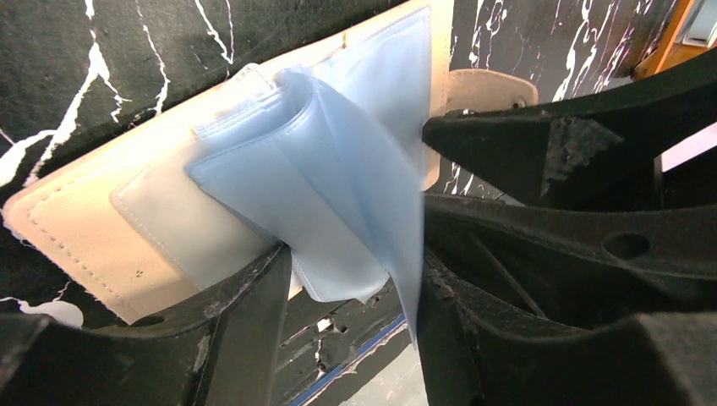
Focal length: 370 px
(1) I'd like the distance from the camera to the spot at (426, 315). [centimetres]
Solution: 10.9cm
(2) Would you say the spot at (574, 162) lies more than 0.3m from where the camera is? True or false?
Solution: False
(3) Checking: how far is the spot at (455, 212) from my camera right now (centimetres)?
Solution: 12.1cm
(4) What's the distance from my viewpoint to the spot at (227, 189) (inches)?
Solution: 4.7in
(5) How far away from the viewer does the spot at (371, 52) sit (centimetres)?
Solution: 13.0cm
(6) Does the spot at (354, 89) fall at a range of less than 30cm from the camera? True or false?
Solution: True
